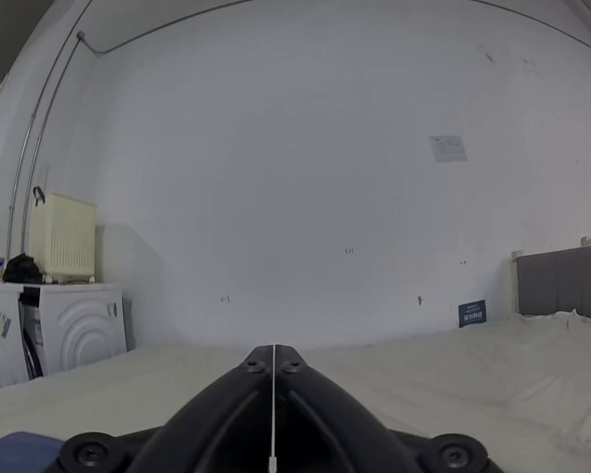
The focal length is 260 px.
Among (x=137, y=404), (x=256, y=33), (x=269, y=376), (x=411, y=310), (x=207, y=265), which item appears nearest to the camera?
(x=269, y=376)

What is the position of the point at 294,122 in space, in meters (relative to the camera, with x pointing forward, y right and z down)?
(1.384, 0.001, -0.644)

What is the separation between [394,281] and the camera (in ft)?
4.00

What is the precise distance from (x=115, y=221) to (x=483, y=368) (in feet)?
6.50

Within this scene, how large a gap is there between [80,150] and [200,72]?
1173 mm

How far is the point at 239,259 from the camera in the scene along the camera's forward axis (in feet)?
4.28

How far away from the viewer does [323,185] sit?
1.32 m

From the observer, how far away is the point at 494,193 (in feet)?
4.03

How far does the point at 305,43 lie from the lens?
1476 millimetres

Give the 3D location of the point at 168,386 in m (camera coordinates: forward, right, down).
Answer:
(0.669, -0.391, 0.479)

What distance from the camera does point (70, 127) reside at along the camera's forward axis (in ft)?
5.11

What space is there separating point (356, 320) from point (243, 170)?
3.185 feet

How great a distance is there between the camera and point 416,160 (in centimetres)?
130.0

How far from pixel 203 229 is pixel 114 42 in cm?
233.5

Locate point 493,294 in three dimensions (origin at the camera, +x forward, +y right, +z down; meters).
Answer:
(1.149, 1.081, 0.313)

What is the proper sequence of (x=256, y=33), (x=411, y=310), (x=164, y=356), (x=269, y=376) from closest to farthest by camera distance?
(x=269, y=376) < (x=164, y=356) < (x=411, y=310) < (x=256, y=33)

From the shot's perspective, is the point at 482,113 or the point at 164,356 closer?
the point at 164,356

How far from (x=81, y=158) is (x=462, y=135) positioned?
270.6 centimetres

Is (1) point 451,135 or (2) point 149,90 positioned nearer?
(1) point 451,135

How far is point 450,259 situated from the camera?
3.963 ft

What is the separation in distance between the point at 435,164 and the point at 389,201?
370 mm

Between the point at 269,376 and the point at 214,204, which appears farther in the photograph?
the point at 214,204

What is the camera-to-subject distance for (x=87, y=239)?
1211 millimetres
